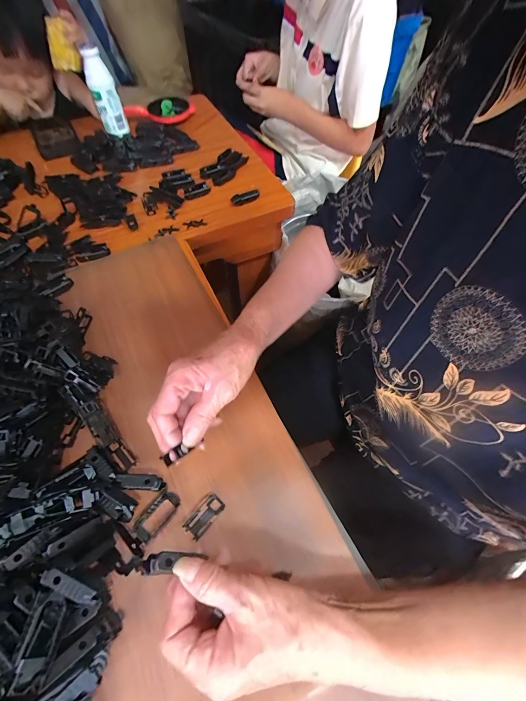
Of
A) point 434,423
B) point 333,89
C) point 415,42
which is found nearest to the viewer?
point 434,423

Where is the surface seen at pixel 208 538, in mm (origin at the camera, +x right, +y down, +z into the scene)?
(-52, 178, 287)

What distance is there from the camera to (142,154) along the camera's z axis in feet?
1.960

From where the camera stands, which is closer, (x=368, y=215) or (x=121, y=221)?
(x=368, y=215)

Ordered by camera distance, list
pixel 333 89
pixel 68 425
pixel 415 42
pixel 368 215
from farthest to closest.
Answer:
pixel 415 42 → pixel 333 89 → pixel 68 425 → pixel 368 215

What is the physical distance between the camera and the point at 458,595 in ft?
0.720

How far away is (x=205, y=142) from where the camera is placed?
65.1 centimetres

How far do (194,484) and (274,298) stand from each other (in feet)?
0.690

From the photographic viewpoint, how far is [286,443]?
1.113 ft

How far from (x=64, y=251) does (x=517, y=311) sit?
1.799ft

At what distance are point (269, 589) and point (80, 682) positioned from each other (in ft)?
0.539

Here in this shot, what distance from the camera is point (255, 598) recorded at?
0.198 m

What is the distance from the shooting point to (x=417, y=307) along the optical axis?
0.260m

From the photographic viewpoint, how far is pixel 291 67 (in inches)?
32.55

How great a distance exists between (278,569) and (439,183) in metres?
0.352

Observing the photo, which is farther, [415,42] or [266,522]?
[415,42]

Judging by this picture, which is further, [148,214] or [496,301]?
[148,214]

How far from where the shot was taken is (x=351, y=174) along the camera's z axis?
0.898 m

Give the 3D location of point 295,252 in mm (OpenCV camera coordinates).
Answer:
(39, -118, 366)

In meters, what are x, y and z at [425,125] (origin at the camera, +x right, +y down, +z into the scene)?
(0.121, -0.168, 0.226)

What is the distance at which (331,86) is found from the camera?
2.428 ft

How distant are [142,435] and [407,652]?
287mm

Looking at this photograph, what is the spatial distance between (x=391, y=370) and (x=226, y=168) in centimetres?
52.3
